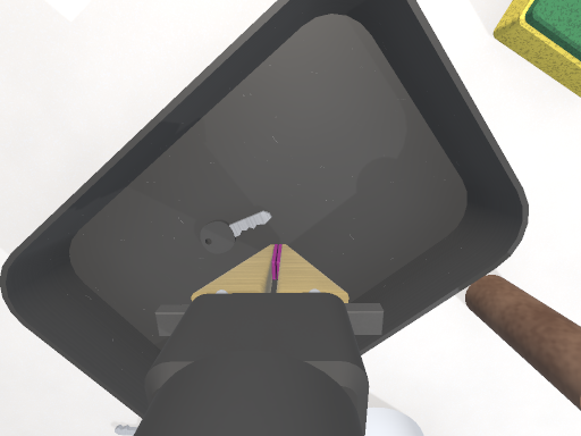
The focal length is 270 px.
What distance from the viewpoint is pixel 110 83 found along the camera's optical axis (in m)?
0.147

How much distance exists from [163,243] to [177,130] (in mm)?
71

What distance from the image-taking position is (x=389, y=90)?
147mm

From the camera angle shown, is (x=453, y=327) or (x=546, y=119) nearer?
(x=546, y=119)

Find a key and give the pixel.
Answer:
[228,232]

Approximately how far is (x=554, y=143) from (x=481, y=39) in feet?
0.246

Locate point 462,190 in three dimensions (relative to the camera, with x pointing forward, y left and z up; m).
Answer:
(0.163, -0.102, 0.017)

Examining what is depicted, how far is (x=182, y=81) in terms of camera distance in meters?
0.147

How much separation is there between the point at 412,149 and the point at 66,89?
0.193 m

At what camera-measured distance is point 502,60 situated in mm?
147

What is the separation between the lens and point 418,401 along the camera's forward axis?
0.689 ft

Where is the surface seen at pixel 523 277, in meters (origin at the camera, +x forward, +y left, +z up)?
(0.183, -0.156, -0.040)

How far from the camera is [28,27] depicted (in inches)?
5.49

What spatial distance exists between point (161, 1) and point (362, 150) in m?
0.128

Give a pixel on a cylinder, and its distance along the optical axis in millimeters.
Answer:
[531, 332], 137 millimeters

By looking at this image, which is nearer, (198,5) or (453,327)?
(198,5)

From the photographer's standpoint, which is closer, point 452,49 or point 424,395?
point 452,49

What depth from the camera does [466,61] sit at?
147 millimetres

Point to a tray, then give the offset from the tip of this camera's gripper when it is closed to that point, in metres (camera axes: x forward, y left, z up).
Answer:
(296,150), offset (-0.014, -0.011, 0.059)

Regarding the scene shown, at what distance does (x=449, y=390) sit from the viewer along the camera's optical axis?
208 millimetres
